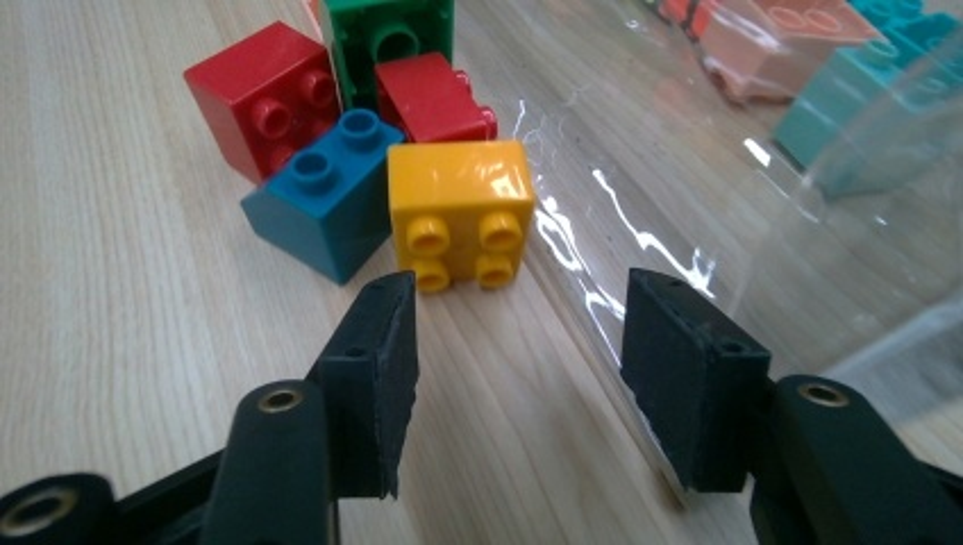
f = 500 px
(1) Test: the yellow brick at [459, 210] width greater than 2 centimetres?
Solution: yes
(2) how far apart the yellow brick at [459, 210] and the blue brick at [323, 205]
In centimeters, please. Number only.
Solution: 3.0
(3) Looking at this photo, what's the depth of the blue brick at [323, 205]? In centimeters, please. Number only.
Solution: 10.8
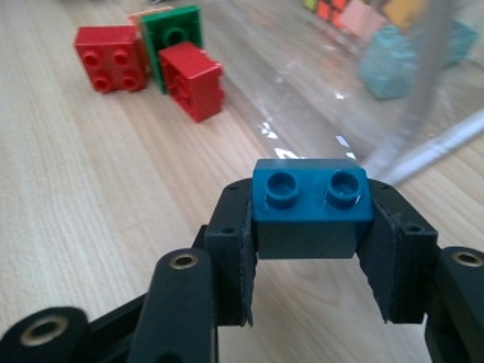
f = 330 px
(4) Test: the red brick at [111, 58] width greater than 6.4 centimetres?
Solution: no
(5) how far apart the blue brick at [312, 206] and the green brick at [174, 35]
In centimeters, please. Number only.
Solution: 15.2
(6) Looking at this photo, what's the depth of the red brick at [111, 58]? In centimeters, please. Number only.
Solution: 18.7
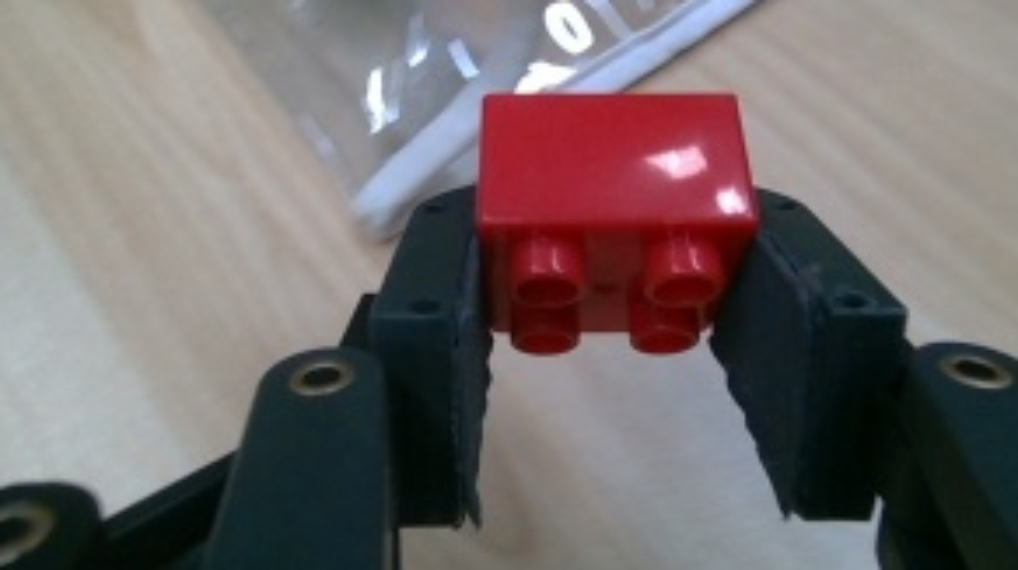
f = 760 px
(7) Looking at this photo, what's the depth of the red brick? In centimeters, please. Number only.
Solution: 8.0
